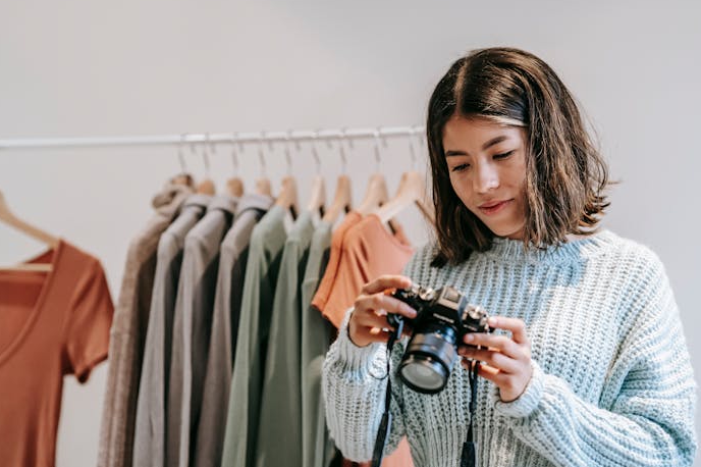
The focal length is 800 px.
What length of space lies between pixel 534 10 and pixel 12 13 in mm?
1377

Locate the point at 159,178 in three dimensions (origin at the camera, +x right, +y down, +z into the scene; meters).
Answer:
(-0.50, -0.14, 2.11)

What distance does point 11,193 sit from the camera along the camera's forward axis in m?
2.16

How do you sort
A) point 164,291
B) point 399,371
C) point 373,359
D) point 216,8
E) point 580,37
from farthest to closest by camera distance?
point 216,8
point 580,37
point 164,291
point 373,359
point 399,371

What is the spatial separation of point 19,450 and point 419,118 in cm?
105

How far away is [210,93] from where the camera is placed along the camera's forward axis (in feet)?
6.67

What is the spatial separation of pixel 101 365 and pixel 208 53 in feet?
2.85

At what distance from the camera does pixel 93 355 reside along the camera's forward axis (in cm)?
148

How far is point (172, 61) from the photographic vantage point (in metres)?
2.07

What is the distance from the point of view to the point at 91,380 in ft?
7.04

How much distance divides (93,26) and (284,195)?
953 millimetres

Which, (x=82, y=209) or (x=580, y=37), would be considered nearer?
(x=580, y=37)

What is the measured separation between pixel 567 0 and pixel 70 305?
3.77 feet

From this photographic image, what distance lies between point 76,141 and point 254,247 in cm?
54

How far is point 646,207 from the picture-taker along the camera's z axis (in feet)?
5.13

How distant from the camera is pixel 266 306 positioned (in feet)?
4.45

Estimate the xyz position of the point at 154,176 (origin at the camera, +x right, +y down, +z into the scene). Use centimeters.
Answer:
(-51, -15, 211)

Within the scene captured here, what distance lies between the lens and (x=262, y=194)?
151 centimetres

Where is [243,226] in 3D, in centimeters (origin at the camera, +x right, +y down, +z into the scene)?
(-19, -1, 140)

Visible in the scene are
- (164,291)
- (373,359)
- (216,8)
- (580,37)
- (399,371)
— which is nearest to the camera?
(399,371)

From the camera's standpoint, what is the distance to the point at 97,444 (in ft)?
6.91

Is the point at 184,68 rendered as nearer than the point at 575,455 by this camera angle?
No
